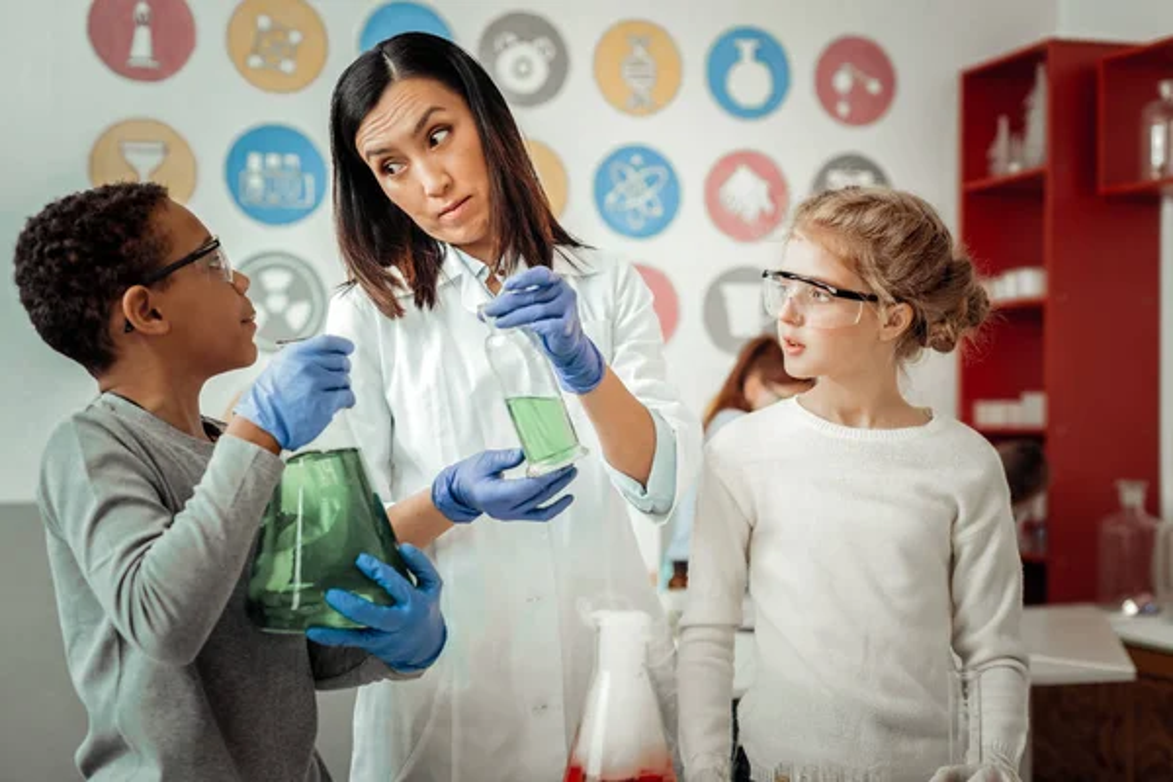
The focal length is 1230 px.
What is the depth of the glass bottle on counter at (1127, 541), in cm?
363.7
